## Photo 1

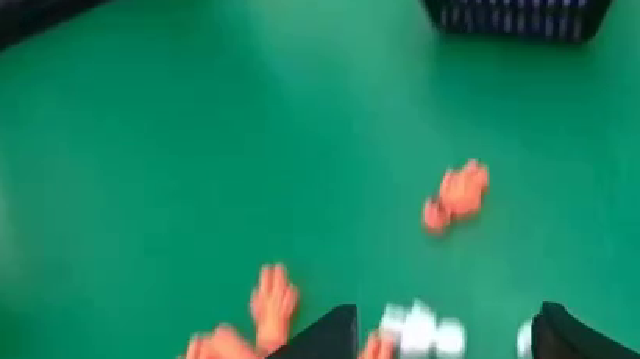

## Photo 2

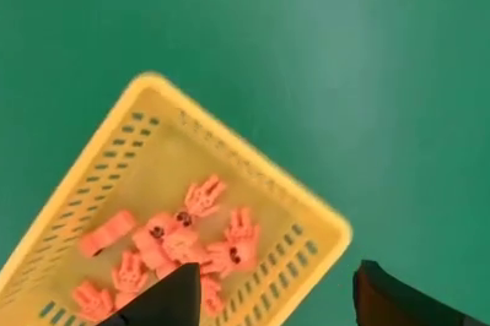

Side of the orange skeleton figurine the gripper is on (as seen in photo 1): left
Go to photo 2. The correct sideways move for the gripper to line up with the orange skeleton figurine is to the left.
